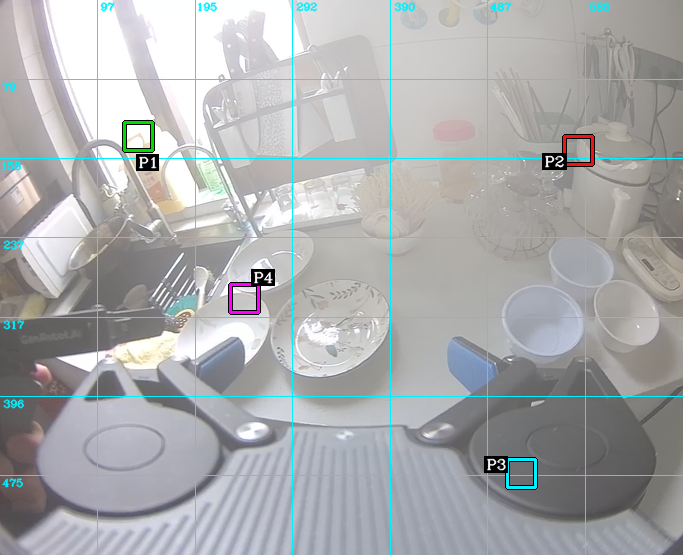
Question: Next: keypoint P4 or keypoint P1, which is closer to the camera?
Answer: keypoint P4

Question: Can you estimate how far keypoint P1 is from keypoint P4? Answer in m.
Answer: 0.723

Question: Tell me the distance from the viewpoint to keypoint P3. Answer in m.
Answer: 0.039

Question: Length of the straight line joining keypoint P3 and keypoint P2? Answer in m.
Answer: 0.636

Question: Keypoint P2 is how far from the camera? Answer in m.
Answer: 0.453

